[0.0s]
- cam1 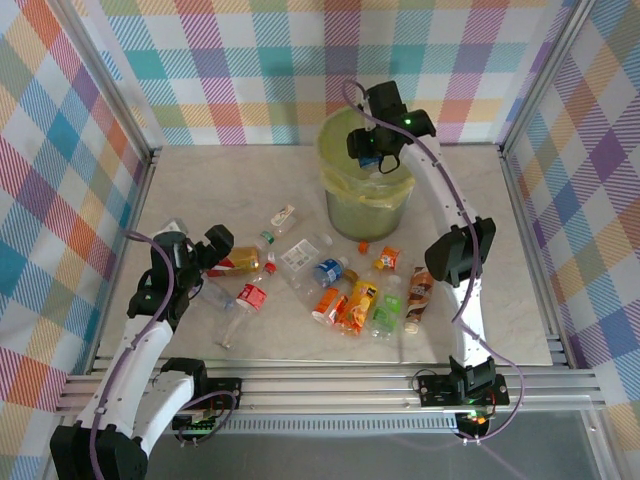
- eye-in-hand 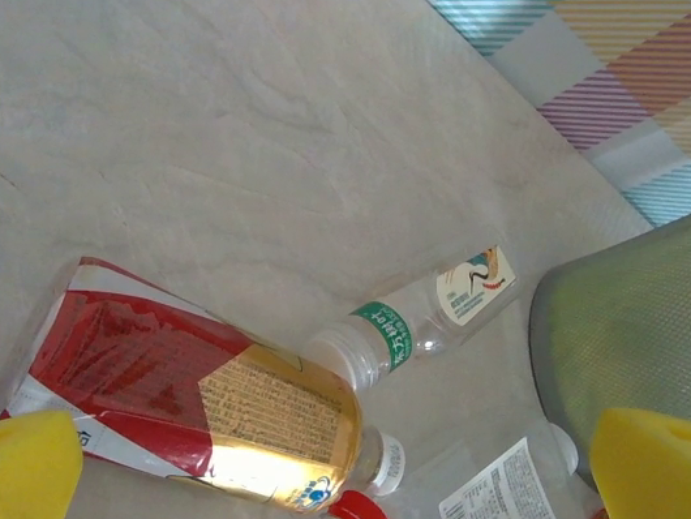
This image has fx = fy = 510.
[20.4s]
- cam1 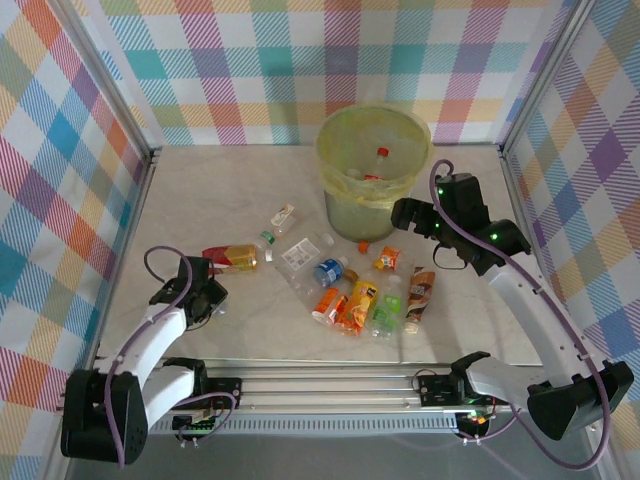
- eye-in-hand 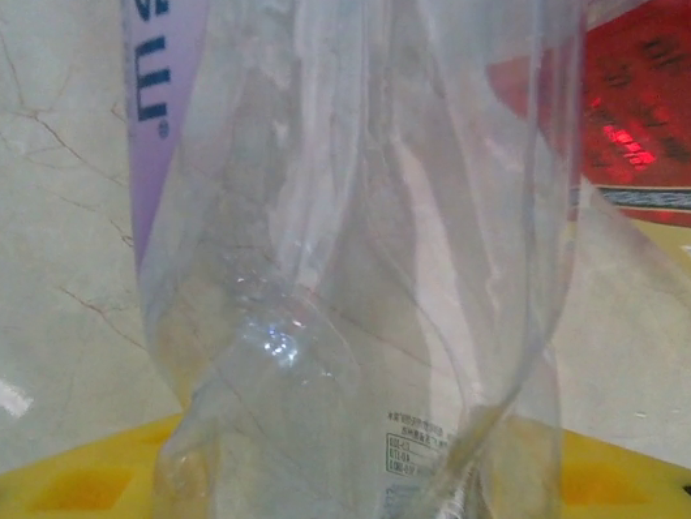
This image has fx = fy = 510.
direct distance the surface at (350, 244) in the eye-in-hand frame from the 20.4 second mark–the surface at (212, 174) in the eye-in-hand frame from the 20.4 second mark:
30 mm
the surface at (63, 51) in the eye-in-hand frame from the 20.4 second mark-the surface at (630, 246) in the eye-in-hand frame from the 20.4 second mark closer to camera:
The surface at (63, 51) in the eye-in-hand frame from the 20.4 second mark
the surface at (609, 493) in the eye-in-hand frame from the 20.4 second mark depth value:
70 mm
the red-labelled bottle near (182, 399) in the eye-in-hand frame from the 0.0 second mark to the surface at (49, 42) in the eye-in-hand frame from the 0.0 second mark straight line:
207 mm
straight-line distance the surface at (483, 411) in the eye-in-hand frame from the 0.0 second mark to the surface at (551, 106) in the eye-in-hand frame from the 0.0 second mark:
375 mm
